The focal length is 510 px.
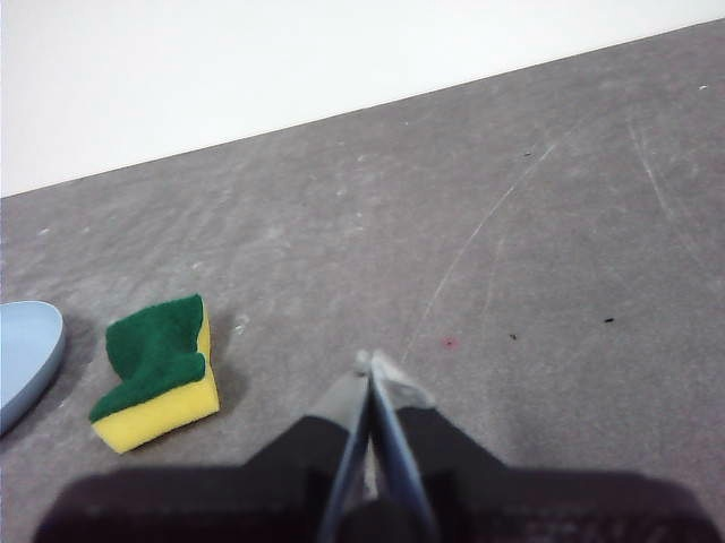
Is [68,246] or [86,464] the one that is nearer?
[86,464]

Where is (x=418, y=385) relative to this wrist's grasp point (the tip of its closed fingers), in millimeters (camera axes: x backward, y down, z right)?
(-151, 39, 26)

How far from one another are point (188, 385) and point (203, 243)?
0.247 meters

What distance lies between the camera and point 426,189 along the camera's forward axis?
1.577ft

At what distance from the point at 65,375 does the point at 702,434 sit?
1.324 ft

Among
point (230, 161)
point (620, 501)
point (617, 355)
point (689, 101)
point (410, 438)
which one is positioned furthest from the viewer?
point (230, 161)

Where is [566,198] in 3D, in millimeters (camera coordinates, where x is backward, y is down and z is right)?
(-403, -56, 154)

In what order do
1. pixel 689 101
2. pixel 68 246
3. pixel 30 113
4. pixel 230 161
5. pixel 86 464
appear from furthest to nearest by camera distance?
pixel 30 113 → pixel 230 161 → pixel 68 246 → pixel 689 101 → pixel 86 464

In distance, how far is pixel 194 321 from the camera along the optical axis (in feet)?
1.142

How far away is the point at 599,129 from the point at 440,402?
1.143 feet

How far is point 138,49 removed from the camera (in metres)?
0.723

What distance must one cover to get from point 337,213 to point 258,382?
0.699 feet

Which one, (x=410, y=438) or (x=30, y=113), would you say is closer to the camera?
(x=410, y=438)

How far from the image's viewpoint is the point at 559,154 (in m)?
0.467

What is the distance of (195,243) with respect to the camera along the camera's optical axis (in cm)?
51.2

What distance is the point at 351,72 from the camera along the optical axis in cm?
72.6

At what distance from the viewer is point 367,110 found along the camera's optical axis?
0.741 meters

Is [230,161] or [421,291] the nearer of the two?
[421,291]

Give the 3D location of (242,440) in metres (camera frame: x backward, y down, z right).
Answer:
(-0.285, 0.095, -0.071)

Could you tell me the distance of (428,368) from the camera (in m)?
0.293

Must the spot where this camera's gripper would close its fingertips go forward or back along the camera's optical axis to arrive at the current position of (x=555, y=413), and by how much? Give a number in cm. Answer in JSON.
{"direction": "forward", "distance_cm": 11.4}

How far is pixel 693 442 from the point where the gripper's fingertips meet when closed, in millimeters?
169

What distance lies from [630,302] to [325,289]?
0.673 ft

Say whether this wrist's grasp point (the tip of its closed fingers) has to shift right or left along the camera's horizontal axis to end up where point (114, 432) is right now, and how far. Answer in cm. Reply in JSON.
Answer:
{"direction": "left", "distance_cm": 14.3}

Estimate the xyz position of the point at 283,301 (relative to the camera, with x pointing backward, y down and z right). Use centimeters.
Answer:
(-38.8, 2.4, -6.7)

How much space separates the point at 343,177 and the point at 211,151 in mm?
314

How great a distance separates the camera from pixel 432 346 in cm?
30.6
